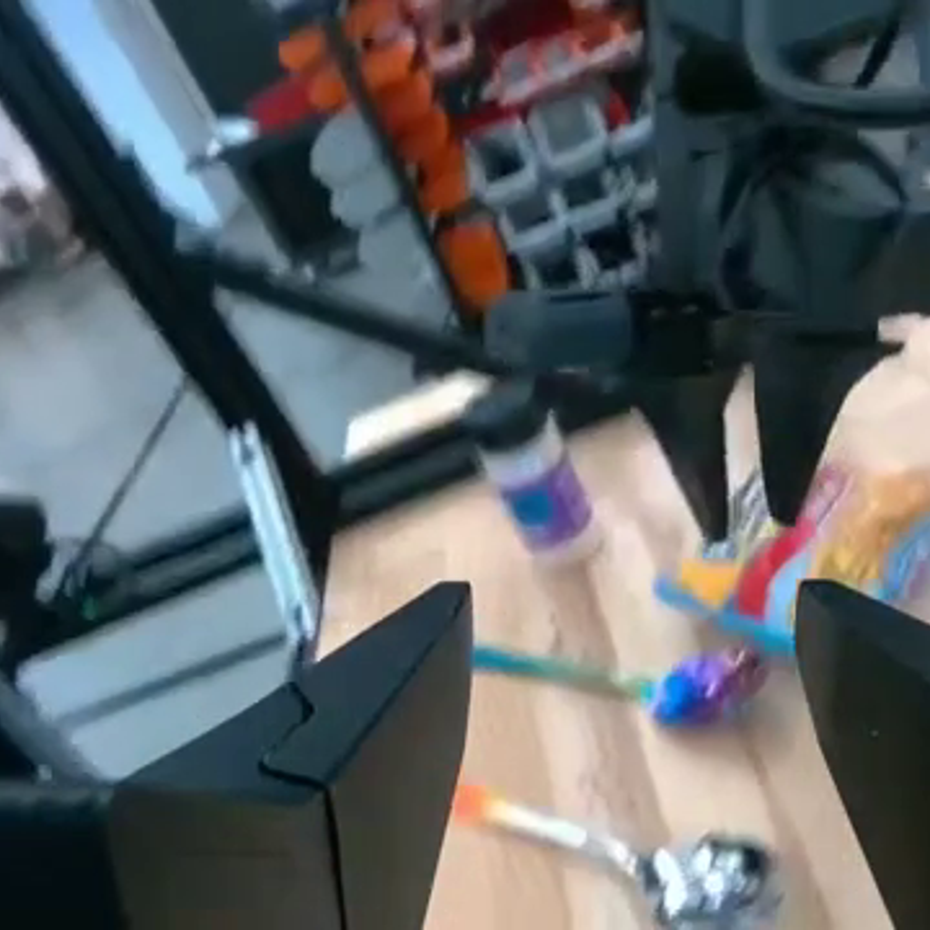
Say how far the tool tip is from the noodle packet seen at 866,533.
[a] 295 mm
[b] 584 mm
a
